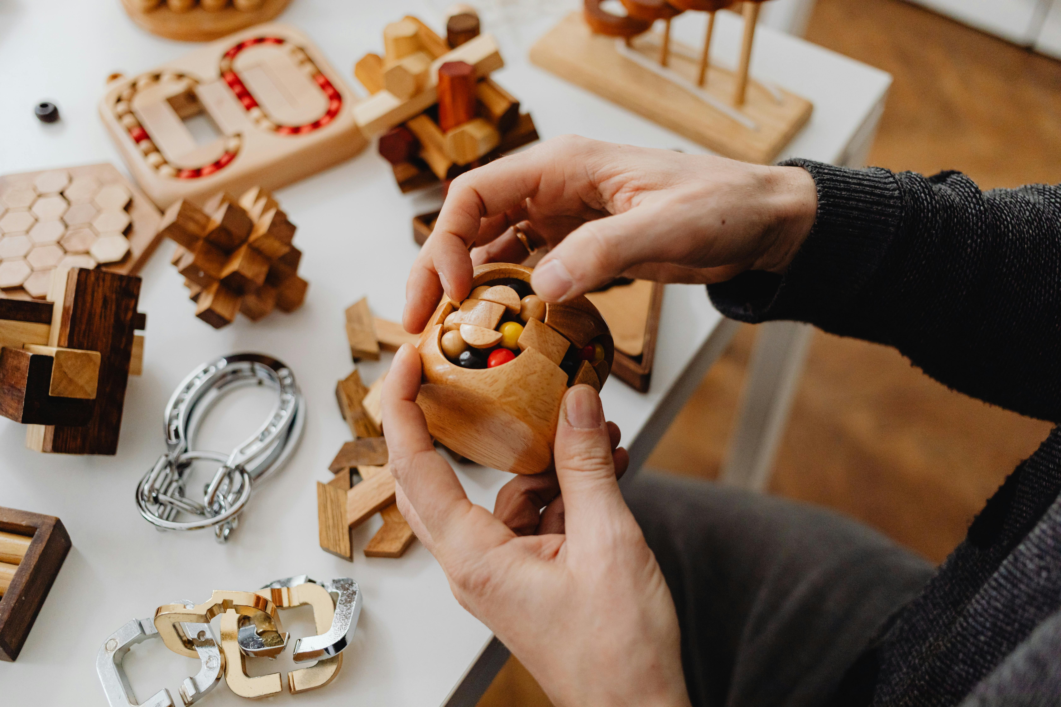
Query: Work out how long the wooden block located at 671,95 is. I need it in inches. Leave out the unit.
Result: 7.1
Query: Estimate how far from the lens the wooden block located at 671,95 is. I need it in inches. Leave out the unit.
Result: 26.7
